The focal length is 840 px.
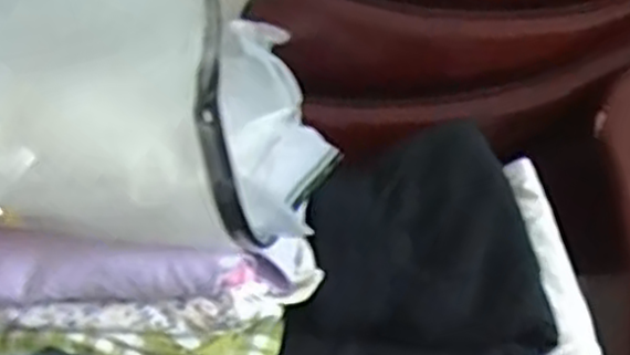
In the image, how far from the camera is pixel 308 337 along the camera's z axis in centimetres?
52.2

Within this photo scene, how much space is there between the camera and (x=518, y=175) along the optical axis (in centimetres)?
60.6

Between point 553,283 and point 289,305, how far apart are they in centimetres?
17.2

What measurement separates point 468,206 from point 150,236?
231 millimetres

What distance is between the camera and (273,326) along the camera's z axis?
530 millimetres

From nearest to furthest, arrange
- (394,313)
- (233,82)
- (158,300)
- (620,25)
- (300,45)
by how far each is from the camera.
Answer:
1. (158,300)
2. (394,313)
3. (233,82)
4. (620,25)
5. (300,45)

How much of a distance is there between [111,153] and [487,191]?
0.26m

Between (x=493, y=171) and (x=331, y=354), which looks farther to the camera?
(x=493, y=171)

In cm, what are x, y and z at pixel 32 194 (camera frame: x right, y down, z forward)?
(-13.7, 0.9, 43.1)

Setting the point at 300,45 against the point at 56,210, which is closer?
the point at 56,210

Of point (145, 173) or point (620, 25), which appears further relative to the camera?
point (620, 25)

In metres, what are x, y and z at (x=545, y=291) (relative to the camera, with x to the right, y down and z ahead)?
(0.146, 0.072, 0.521)

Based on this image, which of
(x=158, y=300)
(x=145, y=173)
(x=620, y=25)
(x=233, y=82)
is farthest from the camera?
(x=620, y=25)

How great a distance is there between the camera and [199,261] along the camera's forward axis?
0.46m

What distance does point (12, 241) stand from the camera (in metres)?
0.46

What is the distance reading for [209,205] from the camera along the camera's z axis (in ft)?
1.39

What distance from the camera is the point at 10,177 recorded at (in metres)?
0.43

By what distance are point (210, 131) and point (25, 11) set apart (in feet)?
1.28

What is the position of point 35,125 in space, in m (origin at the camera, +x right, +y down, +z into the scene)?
(-0.137, -0.025, 0.436)

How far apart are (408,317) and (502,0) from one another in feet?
1.67

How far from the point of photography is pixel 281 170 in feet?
1.70

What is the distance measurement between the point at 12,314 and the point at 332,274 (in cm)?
18.6

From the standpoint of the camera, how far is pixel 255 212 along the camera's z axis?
0.44 metres
